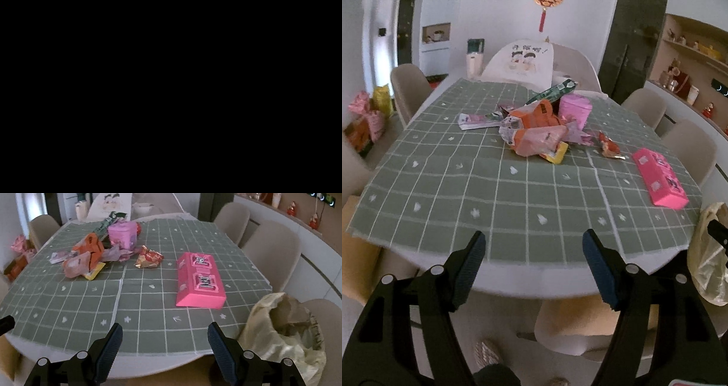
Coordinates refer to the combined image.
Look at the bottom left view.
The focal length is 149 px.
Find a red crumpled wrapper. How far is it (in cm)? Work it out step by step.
Pixel: (149, 257)
Edges: (138, 255), (159, 264)
Size in the image = sqrt((159 - 138)^2 + (264 - 255)^2) = 23 px
Actual size ≈ 6.4 cm
Depth = focal length * actual size / size in the image = 149 * 6.4 / 23 = 41.5 cm
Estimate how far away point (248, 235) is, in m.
0.998
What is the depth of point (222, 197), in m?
1.422
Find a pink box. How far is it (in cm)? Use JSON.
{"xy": [200, 279], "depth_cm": 31.8}
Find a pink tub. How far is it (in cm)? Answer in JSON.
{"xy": [123, 235], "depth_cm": 41.3}
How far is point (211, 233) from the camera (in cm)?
65.4
